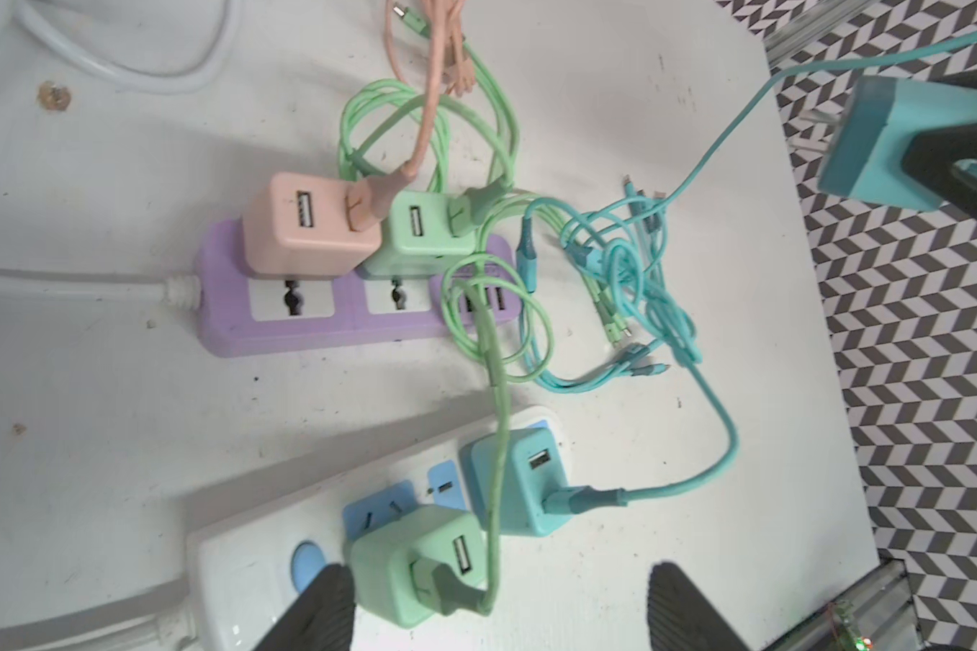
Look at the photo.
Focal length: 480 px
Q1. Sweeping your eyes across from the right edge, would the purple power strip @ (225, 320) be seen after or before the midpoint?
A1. after

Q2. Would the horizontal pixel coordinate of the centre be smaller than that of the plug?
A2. yes

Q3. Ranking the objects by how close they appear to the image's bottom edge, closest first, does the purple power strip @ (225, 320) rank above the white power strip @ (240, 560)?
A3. no

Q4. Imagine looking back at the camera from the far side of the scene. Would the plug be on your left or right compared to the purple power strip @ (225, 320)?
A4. left

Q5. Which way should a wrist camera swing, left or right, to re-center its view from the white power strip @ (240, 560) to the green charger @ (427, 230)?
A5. right

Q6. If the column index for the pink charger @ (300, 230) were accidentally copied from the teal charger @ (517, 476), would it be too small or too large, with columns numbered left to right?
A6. too large

